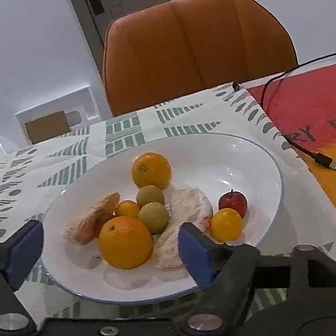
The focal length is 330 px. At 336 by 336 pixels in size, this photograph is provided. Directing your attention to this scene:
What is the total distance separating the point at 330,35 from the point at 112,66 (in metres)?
0.785

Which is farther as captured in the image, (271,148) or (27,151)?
(27,151)

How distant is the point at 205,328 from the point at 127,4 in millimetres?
1680

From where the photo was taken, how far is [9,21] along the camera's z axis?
1.447m

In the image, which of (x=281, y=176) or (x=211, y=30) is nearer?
(x=281, y=176)

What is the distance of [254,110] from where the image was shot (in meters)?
0.384

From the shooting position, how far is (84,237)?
26.1 cm

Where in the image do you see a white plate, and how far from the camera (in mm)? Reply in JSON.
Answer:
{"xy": [254, 157], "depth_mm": 276}

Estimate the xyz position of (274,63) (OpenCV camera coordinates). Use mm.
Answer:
(261, -241, 730)

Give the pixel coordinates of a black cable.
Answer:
[316,157]

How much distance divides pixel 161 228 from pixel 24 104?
65.44 inches

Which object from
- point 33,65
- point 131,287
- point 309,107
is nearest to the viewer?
point 131,287

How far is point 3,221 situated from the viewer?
34.8 centimetres

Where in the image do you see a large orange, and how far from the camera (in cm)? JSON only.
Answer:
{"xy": [126, 242], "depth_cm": 23.3}

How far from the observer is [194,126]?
435 mm

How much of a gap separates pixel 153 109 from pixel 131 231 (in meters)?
0.338

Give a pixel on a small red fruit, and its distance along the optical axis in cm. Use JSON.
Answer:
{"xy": [233, 202], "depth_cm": 25.0}

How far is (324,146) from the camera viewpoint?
0.324 metres

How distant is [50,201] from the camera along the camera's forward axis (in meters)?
0.368

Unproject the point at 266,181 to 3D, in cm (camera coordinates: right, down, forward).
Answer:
(7.7, 1.1, 25.0)

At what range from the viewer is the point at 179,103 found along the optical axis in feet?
1.724
